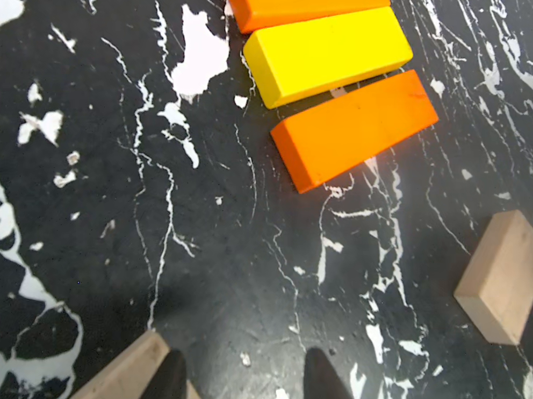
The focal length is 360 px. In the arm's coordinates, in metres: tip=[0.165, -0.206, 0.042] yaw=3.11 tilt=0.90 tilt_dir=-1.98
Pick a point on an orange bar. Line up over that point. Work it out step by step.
Orange bar: pixel (324, 140)
Spot straight below the gripper: (206, 352)
Error right in the image ≈ 0.044 m
Error up in the image ≈ 0.074 m
Image right, in the arm's axes = (cos(yaw), sin(yaw)) = (cos(3.11), sin(3.11)) = (-1.000, 0.032)
Image up, in the arm's axes = (-sin(yaw), cos(yaw)) = (-0.032, -1.000)
Move = error right × image right + error up × image up = 0.044 × (-1.000, 0.032) + 0.074 × (-0.032, -1.000) = (-0.046, -0.073) m
Goal = tip + move = (0.165, -0.206) + (-0.046, -0.073) = (0.119, -0.279) m
Distance to move = √((-0.046)² + (-0.073)²) = 0.086 m
Lined up before moving (within 0.02 m)? 0.086 ≥ 0.02, so no
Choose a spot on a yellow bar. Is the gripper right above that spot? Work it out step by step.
Yellow bar: pixel (307, 57)
Spot straight below the gripper: (206, 352)
Error right in the image ≈ 0.037 m
Error up in the image ≈ 0.111 m
Image right, in the arm's axes = (cos(yaw), sin(yaw)) = (cos(3.11), sin(3.11)) = (-1.000, 0.032)
Image up, in the arm's axes = (-sin(yaw), cos(yaw)) = (-0.032, -1.000)
Move = error right × image right + error up × image up = 0.037 × (-1.000, 0.032) + 0.111 × (-0.032, -1.000) = (-0.041, -0.110) m
Goal = tip + move = (0.165, -0.206) + (-0.041, -0.110) = (0.124, -0.316) m
Distance to move = √((-0.041)² + (-0.110)²) = 0.117 m
Lined up (within 0.02 m)? 0.117 ≥ 0.02, so no
